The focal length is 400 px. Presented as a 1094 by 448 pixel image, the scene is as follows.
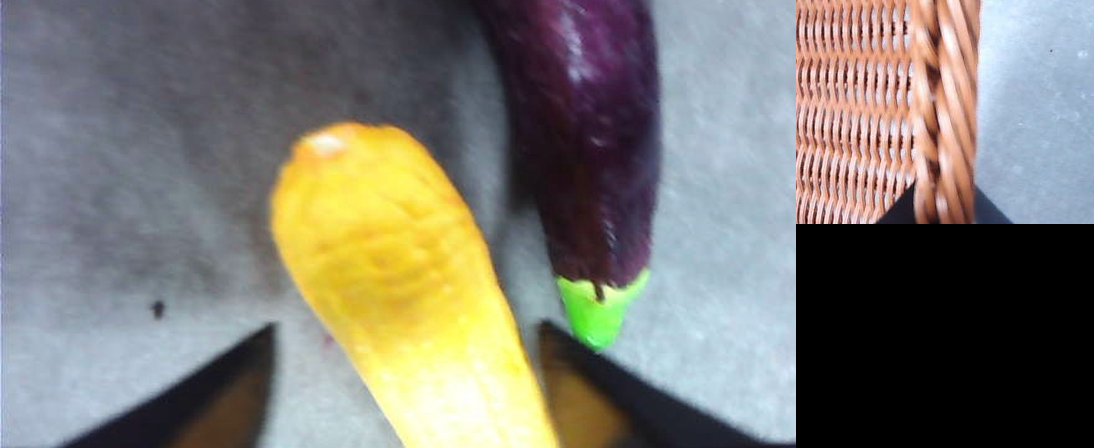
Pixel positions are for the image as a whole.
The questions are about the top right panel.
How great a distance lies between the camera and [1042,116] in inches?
19.60

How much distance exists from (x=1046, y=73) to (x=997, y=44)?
8.1 cm

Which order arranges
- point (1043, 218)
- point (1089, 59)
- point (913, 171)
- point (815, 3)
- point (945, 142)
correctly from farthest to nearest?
point (1089, 59) → point (1043, 218) → point (815, 3) → point (913, 171) → point (945, 142)

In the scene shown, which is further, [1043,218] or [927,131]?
[1043,218]

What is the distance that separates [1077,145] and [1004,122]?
91 mm

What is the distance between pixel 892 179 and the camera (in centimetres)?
17.1

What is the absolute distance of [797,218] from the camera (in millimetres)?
200

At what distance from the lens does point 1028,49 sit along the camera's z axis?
544 millimetres

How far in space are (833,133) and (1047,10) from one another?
0.454 m

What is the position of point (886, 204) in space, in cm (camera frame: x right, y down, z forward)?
(-2.5, 3.9, 17.0)

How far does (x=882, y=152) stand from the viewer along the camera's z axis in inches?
6.86

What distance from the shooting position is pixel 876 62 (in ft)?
0.578

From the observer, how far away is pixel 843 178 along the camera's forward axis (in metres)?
0.185

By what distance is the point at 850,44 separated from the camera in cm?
18.3

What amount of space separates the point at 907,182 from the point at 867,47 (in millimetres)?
62

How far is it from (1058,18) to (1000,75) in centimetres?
12.2

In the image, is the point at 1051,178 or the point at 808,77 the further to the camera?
the point at 1051,178

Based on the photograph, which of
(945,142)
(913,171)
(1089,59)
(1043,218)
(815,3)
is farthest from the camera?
(1089,59)

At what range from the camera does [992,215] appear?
100 millimetres

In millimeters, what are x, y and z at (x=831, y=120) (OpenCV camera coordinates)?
(-54, 4, 189)

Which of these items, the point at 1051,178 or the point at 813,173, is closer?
the point at 813,173

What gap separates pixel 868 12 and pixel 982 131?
0.340m

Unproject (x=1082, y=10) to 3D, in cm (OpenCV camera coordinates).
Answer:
(19.2, -14.3, 55.7)
